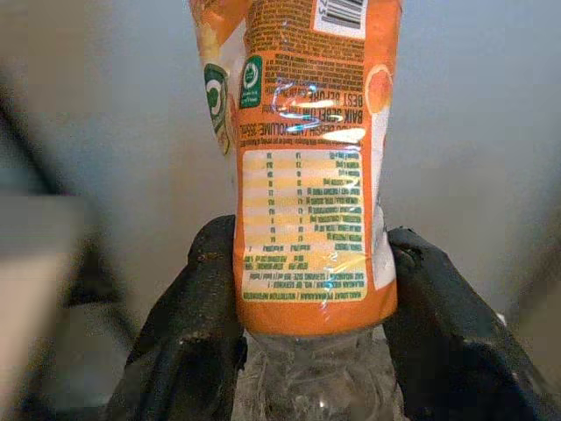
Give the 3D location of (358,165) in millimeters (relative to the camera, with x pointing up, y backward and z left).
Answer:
(9, -70, -15)

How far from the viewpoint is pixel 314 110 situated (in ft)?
0.224

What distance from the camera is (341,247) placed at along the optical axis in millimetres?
67

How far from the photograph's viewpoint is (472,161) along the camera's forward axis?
1.574 feet

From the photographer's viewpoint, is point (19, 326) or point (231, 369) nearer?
point (231, 369)

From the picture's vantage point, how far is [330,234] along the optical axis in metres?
0.067

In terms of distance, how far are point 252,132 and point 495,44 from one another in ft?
1.331

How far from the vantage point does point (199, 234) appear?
0.275 feet

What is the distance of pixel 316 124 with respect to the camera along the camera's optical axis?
0.068m

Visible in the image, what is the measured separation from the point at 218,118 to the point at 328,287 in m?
0.046

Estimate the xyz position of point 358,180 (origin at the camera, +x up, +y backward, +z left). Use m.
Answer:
(0.006, -0.070, -0.015)

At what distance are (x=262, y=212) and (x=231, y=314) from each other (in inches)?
0.80

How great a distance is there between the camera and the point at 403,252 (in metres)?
0.076

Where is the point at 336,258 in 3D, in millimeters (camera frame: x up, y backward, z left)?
(-9, -66, -10)

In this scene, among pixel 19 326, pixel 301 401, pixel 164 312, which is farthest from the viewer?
pixel 19 326

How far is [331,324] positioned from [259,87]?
46 millimetres

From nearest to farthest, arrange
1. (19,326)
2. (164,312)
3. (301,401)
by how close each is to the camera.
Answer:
(164,312) → (301,401) → (19,326)

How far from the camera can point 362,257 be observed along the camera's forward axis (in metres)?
0.068

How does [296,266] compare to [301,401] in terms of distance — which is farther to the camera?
[301,401]

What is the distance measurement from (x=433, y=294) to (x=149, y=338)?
51 mm

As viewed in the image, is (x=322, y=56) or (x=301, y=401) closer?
(x=322, y=56)

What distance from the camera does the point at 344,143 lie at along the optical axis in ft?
0.227

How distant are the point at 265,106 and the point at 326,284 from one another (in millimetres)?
35
